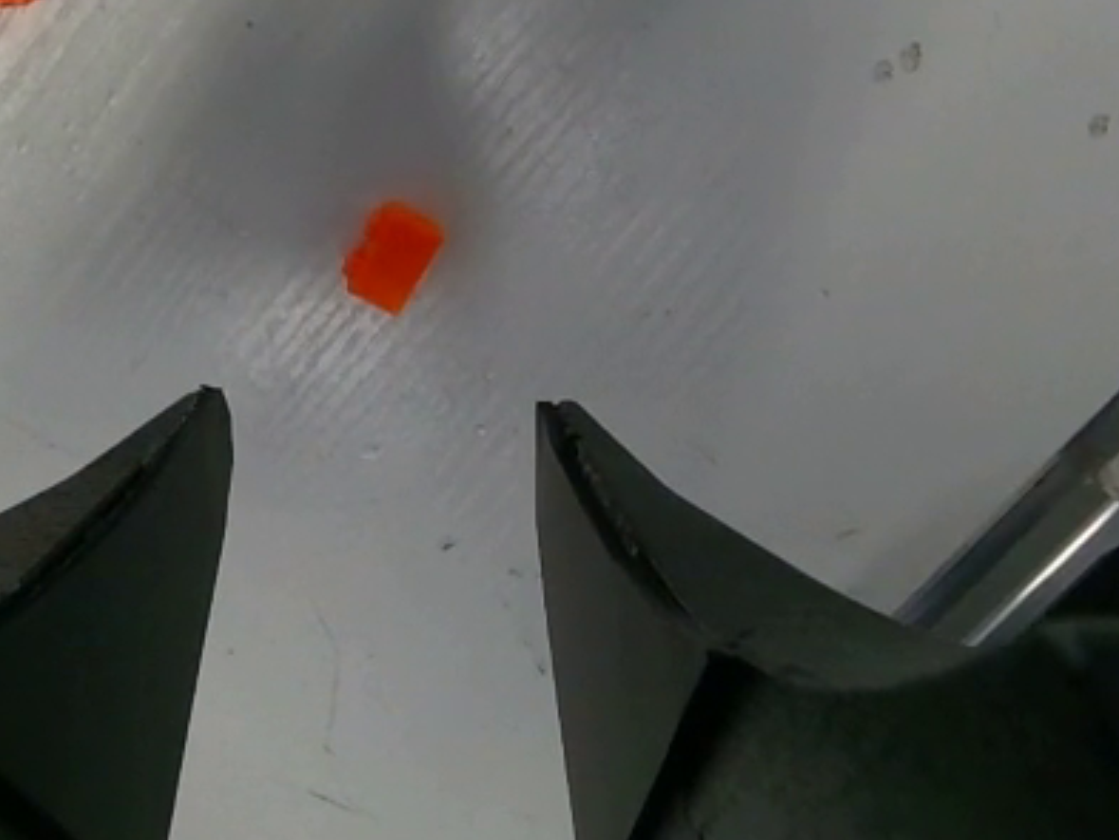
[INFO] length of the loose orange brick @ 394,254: 1.9 centimetres
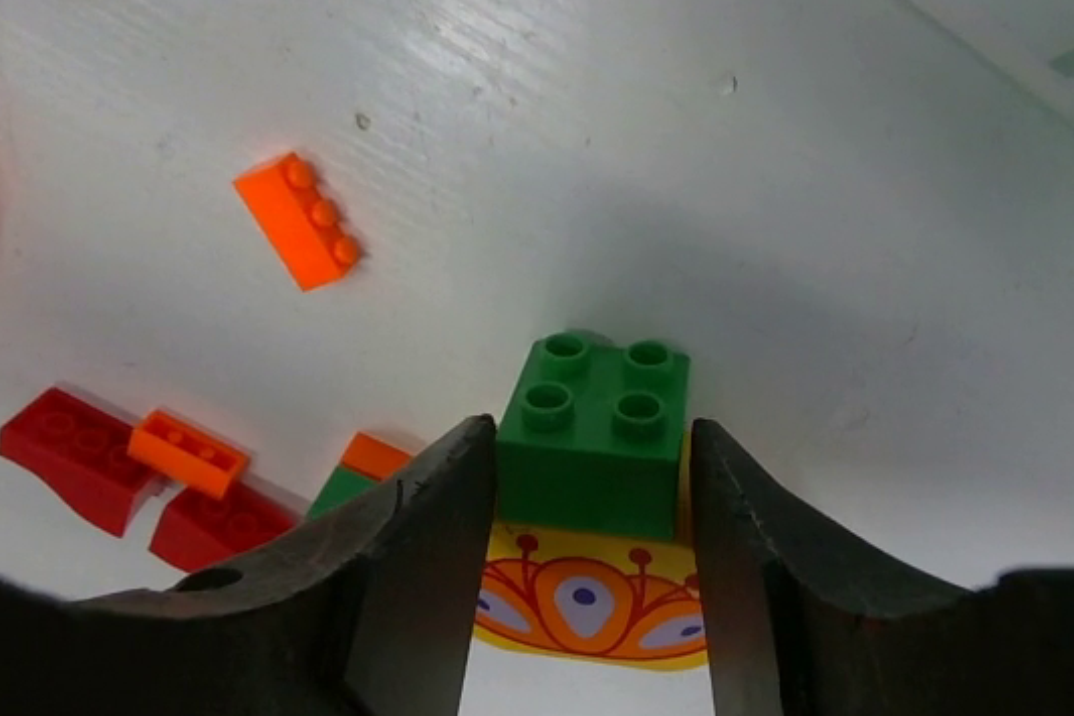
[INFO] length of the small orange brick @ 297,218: 2.4 centimetres
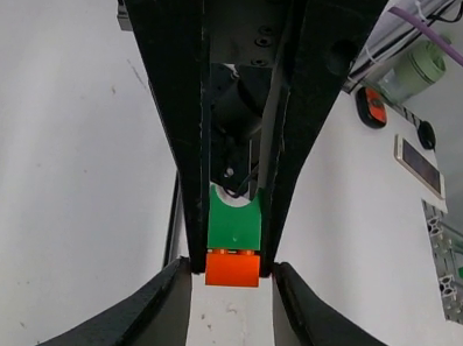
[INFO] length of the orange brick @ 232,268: 1.6 centimetres
